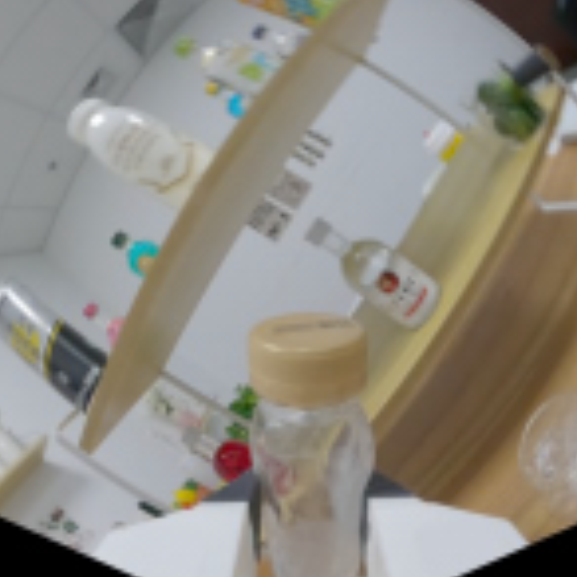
**Question:** Distance from camera: which is greater, the spot at (456,33) or the tan-capped bottle at (310,460)?
**Answer:** the spot at (456,33)

**Question:** Give me the range from the camera to the spot at (254,282).
**Answer:** approximately 207.4 centimetres

**Question:** The tan-capped bottle at (310,460) is how far from the spot at (254,282)?
**Answer:** approximately 199.7 centimetres

**Question:** Is the spot at (298,436) more distant from the camera than 16 centimetres? Answer yes or no.
**Answer:** no

**Question:** Which is the more distant of the spot at (551,258) and the spot at (432,365)?
**Answer:** the spot at (432,365)

**Question:** Please identify which of the spot at (128,231) and the spot at (547,164) is nearest the camera.
**Answer:** the spot at (547,164)

**Question:** how far the spot at (456,33) from the spot at (551,258)
**Answer:** approximately 256.9 centimetres

